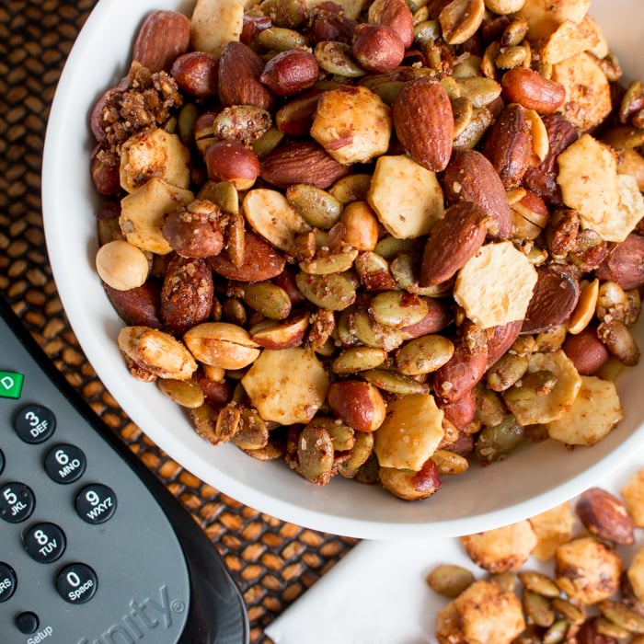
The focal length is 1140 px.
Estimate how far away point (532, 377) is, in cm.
27.0
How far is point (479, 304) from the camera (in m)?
0.253
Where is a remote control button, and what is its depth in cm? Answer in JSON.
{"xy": [45, 542], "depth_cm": 27.0}
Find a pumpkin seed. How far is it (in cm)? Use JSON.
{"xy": [394, 382], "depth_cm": 25.9}
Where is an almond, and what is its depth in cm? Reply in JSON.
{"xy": [424, 122], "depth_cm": 24.6}
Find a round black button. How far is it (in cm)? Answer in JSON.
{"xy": [96, 503], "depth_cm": 27.3}
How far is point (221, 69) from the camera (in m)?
0.258
